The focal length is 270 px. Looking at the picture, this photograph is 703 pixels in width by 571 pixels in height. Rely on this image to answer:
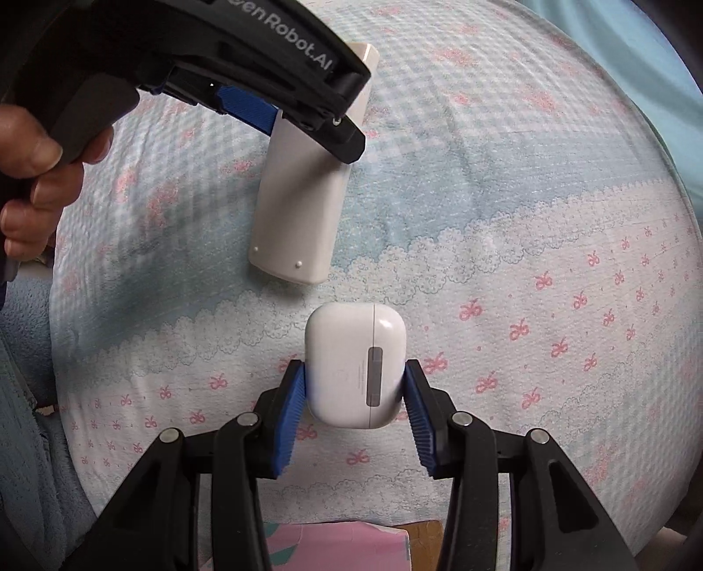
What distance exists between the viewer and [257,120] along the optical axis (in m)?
0.140

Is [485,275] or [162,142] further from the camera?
[162,142]

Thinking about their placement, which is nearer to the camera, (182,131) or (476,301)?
(476,301)

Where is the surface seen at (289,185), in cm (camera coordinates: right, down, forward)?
(-3.7, -6.8, 14.6)

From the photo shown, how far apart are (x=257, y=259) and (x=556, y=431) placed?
24.4cm

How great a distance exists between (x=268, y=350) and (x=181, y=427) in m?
0.110

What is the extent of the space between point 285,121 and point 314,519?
0.907 ft

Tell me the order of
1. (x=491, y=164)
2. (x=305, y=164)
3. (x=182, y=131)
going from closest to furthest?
1. (x=305, y=164)
2. (x=491, y=164)
3. (x=182, y=131)

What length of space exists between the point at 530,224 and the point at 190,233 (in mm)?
270

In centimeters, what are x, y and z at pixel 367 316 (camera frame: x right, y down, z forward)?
(0.6, 0.7, 11.0)

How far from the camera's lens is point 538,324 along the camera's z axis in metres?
0.150

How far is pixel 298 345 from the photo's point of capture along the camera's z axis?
0.565ft

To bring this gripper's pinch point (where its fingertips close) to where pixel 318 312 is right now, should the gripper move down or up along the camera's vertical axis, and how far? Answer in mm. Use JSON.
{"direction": "up", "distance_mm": 31}

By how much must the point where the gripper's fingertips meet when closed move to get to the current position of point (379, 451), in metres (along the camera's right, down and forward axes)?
(0.017, 0.061, 0.025)

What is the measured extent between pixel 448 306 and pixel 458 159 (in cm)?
11.3

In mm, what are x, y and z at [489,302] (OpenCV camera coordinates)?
(88, 2, 157)

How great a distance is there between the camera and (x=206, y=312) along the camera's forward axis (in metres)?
0.183

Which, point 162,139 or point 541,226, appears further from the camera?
point 162,139

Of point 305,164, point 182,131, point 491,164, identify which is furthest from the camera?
point 182,131

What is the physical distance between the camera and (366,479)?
15.2cm

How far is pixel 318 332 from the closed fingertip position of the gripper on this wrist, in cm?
3.2

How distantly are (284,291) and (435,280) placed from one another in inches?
3.91

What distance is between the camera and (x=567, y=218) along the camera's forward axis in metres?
0.156

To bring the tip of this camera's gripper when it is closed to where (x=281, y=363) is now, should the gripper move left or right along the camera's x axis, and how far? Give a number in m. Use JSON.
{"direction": "left", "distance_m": 0.048}

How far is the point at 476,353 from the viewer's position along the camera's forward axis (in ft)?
0.507

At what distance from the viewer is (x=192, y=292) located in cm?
18.7

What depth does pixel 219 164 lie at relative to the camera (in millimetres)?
200
